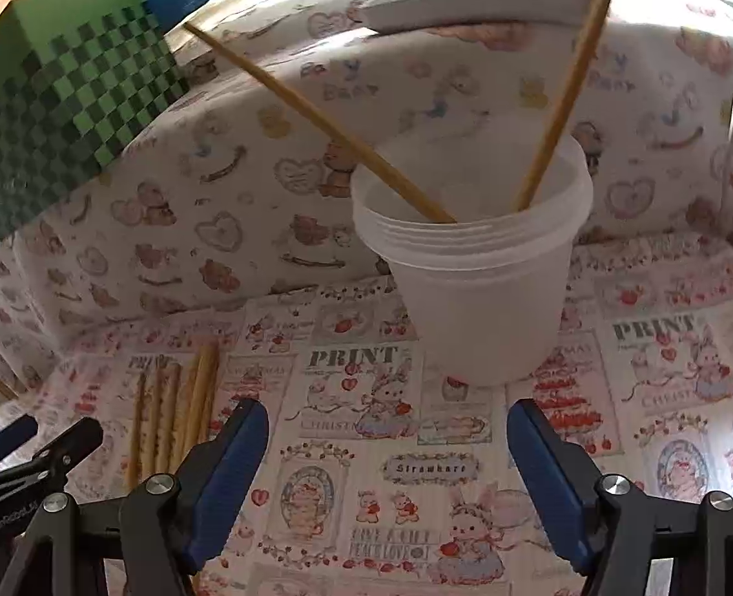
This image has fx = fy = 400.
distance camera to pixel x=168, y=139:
19.9 cm
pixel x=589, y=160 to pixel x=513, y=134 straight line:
5.2 cm
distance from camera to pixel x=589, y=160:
18.8 cm
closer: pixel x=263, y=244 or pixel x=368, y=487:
pixel x=368, y=487
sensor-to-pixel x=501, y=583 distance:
12.1 cm
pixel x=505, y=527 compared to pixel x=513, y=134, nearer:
pixel x=505, y=527
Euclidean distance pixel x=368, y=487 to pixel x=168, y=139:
21.7 cm
